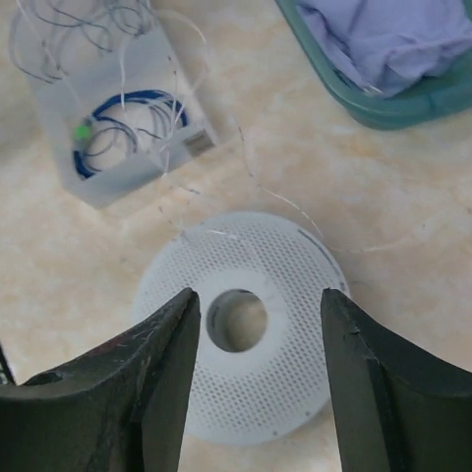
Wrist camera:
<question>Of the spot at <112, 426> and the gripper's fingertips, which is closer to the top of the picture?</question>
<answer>the gripper's fingertips</answer>
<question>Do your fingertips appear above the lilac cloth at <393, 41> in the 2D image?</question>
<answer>no</answer>
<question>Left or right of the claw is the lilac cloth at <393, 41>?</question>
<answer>right</answer>
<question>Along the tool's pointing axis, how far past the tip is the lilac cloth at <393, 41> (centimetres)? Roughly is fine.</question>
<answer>34</answer>
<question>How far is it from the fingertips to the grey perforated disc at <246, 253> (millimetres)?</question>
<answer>234</answer>
